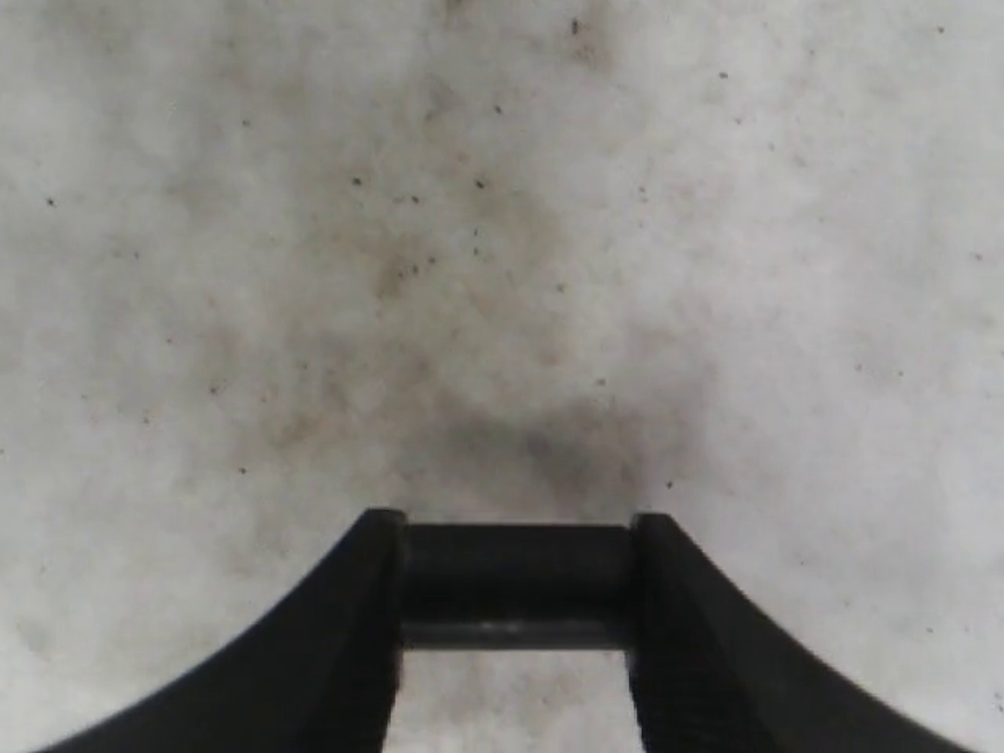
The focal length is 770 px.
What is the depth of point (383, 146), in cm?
13.4
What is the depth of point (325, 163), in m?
0.134
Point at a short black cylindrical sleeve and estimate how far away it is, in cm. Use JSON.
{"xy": [518, 584], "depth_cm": 11.1}
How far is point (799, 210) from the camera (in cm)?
13.4
